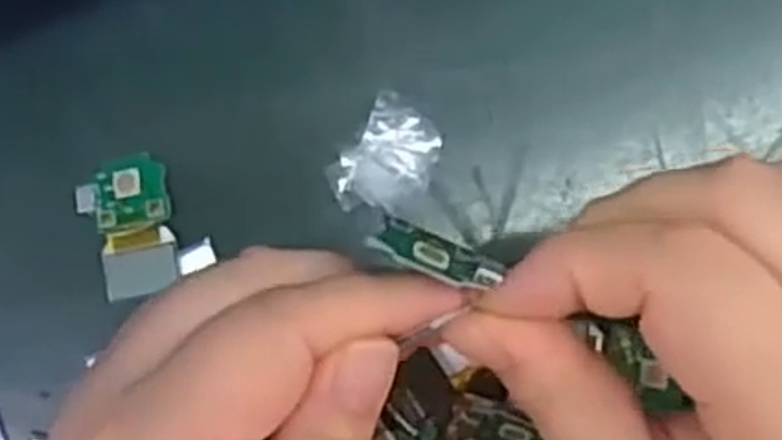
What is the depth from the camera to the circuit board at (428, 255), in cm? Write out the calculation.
Edge pixels: (376, 232), (499, 283)
Real span across the line of sight ≈ 2.6 cm
Span in the image = √((499 - 376)² + (283 - 232)²) = 133 px
Focal length ≈ 1100 px
Distance = focal length × real span / span in the image = 1100 × 2.6 / 133 = 21.5 cm
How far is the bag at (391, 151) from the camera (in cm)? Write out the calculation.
Edge pixels: (417, 109), (347, 211)
Real span across the line of sight ≈ 3.4 cm
Span in the image = √((417 - 347)² + (211 - 109)²) = 124 px
Distance = focal length × real span / span in the image = 1100 × 3.4 / 124 = 30.2 cm
